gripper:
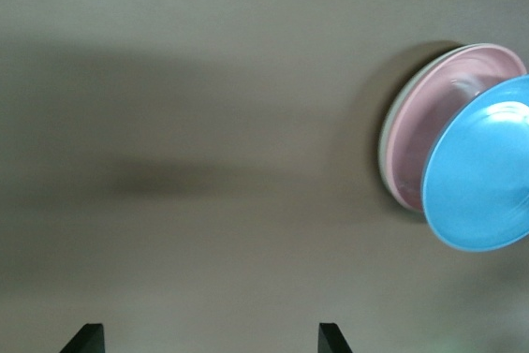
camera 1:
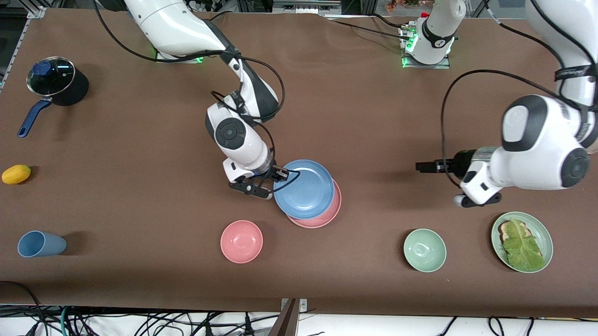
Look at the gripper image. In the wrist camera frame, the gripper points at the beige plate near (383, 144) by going up.
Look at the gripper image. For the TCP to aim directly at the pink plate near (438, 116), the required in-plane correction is 23.5 cm to the right and 12.7 cm up.
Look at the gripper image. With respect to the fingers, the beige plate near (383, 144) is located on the right.
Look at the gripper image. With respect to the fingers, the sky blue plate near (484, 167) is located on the right.
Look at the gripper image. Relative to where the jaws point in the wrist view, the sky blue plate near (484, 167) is 7.1 cm up.
